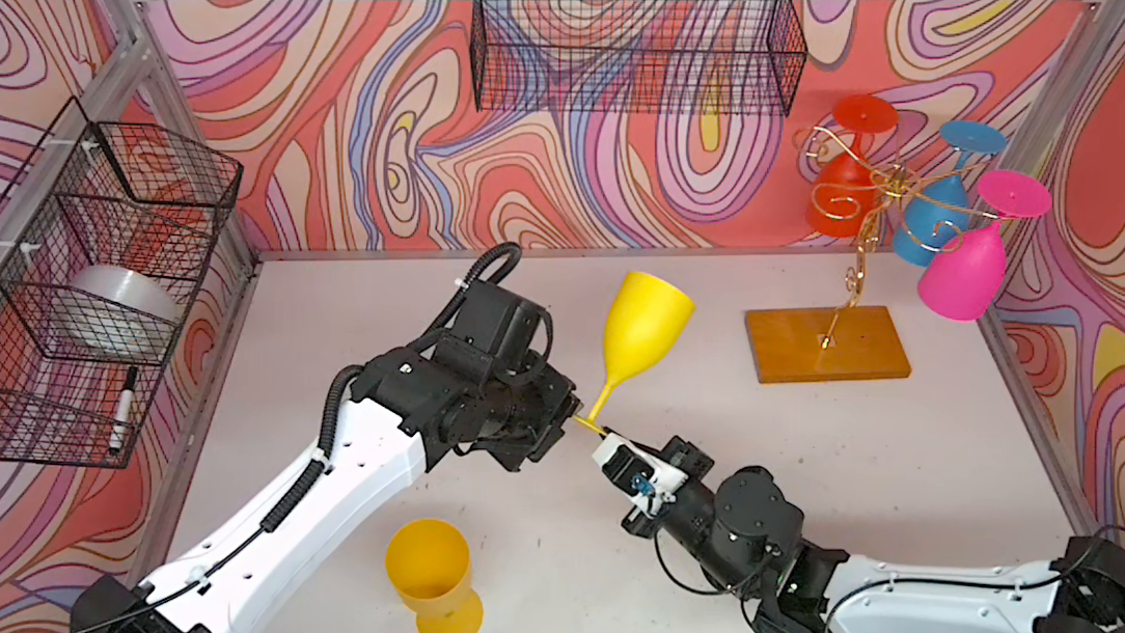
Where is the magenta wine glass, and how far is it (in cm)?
(948, 287), 93.5 cm
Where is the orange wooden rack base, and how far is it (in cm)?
(833, 342), 110.6 cm
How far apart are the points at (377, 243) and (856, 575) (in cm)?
92.1
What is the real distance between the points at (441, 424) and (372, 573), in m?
0.27
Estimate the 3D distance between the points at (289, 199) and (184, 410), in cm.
35.5
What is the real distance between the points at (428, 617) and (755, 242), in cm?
78.1
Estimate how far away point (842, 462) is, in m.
1.00
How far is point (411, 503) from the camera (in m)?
0.95
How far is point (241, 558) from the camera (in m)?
0.44
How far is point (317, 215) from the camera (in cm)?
121.6
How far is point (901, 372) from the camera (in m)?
1.08
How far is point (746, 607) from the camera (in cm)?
64.5
